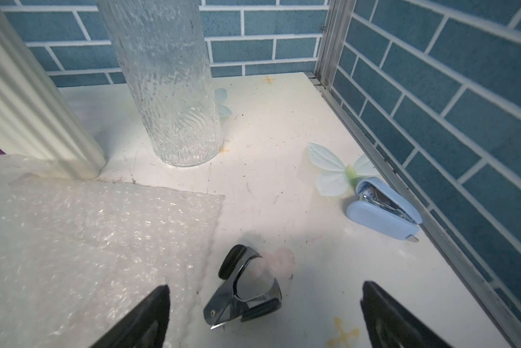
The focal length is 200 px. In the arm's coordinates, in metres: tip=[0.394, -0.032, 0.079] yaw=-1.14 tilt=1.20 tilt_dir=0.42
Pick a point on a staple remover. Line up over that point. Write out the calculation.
Staple remover: pixel (228, 300)
Where the gripper would land: (258, 313)
Error right in the picture ≈ -0.022 m
Error up in the picture ≈ 0.008 m
Picture right, in the arm's axes = (cos(yaw), sin(yaw)) = (cos(-1.14), sin(-1.14)) = (0.418, -0.909)
Picture up, in the arm's axes = (-sin(yaw), cos(yaw)) = (0.909, 0.418)
Move = error right · picture right + error up · picture up = -0.022 · (0.418, -0.909) + 0.008 · (0.909, 0.418) = (-0.002, 0.023) m
Goal = tip + move = (0.394, -0.032) + (-0.002, 0.023) = (0.392, -0.009) m
Length of the move = √((-0.002)² + 0.023²) = 0.023 m
Lined up before the move (within 0.02 m)? 0.023 ≥ 0.02, so no
